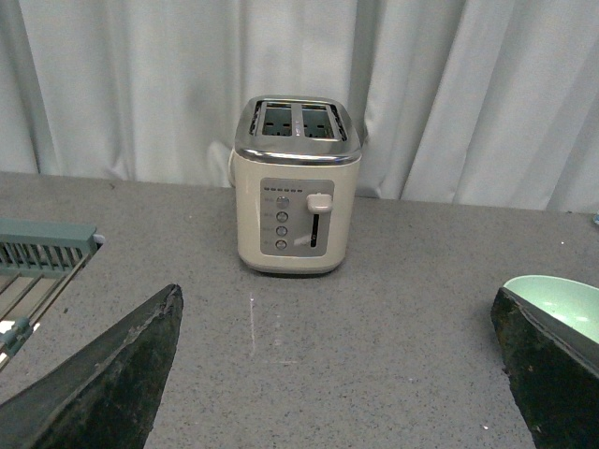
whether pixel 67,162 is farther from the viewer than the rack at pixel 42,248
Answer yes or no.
yes

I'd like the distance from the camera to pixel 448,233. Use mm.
~638 millimetres

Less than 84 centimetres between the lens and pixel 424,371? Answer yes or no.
yes

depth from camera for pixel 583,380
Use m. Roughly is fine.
~0.07 metres

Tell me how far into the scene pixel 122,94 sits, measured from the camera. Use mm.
~657 millimetres

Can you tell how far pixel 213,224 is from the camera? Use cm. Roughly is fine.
~62 centimetres

